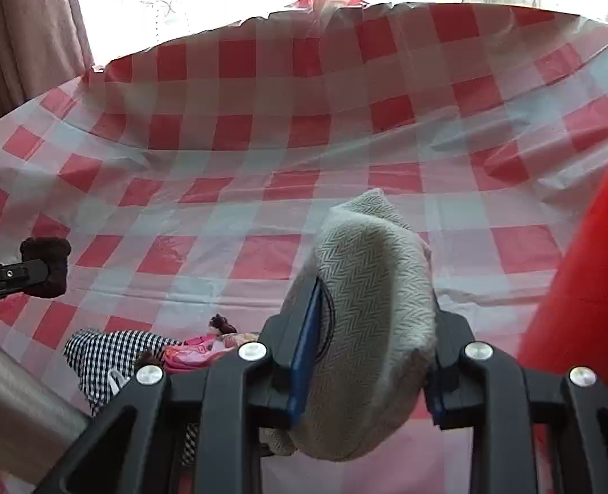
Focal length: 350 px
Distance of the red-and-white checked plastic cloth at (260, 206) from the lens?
Close to 14.3 in.
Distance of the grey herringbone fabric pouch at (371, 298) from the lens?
Close to 3.9 in.
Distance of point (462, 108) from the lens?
Close to 14.2 in.
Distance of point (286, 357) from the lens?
Close to 3.3 in.
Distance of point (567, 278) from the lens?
Close to 4.9 in.
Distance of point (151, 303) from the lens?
Close to 11.5 in.
